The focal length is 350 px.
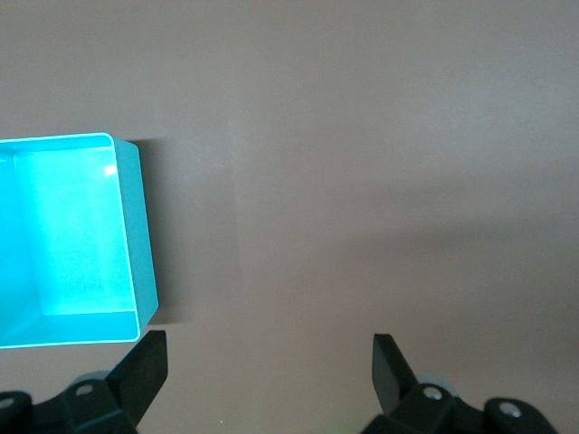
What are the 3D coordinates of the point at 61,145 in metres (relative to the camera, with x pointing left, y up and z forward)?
(0.371, 0.122, 0.557)

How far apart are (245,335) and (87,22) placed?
1.962 ft

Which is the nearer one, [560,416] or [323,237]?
[323,237]

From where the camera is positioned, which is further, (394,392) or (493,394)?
(493,394)

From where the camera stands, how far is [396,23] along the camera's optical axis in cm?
56.0

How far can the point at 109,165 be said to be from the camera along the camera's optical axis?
23.79 inches

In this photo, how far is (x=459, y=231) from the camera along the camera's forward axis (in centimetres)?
61.0

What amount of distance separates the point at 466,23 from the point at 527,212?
0.33m

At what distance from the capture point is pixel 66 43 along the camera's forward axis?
573mm

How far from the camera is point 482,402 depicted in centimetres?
66.1

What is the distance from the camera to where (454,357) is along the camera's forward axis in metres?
0.65

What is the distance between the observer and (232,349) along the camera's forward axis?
65.3cm

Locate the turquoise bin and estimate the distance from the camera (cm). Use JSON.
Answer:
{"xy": [137, 235], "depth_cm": 56.4}

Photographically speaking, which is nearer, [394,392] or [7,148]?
[394,392]

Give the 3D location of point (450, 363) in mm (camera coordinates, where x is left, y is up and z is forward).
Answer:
(-296, -265, 649)

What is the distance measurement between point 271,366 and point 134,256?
0.32m

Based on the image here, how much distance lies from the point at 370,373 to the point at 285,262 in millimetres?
268

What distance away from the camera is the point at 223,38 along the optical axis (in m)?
0.57
